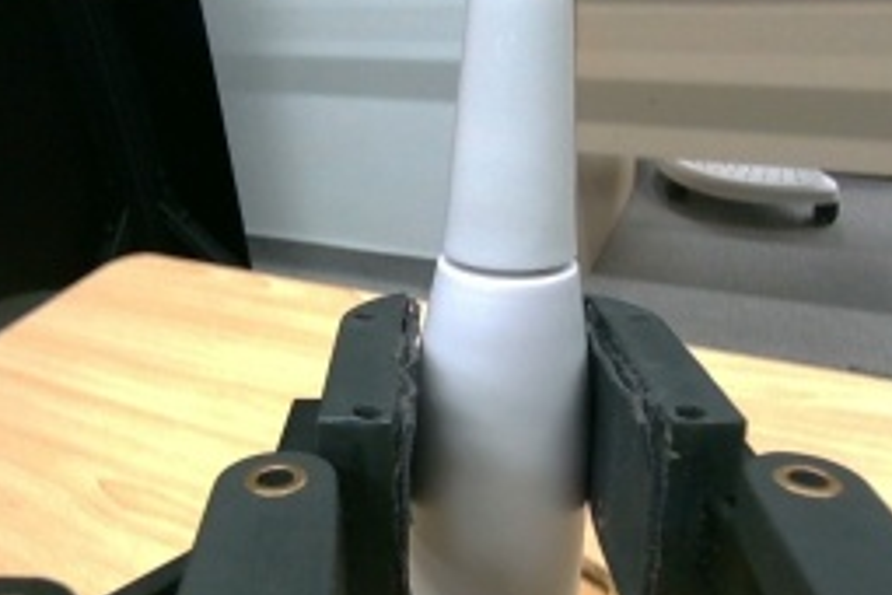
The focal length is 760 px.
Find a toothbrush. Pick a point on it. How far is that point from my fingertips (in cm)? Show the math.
Where the fingertips would meet: pixel (489, 355), depth ≈ 11.2 cm
Toothbrush: pixel (498, 467), depth ≈ 9.1 cm
Forward = object depth − fingertip depth = 9.1 − 11.2 = -2.1 cm
Right of the fingertips ≈ -0.1 cm
Down from the fingertips ≈ 1.2 cm
Total distance = √(forward² + right² + down²) = √((-2.1)² + (-0.1)² + 1.2²) = 2.4 cm
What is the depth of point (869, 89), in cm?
108.4
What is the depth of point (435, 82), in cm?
135.4
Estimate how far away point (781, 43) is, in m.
1.099
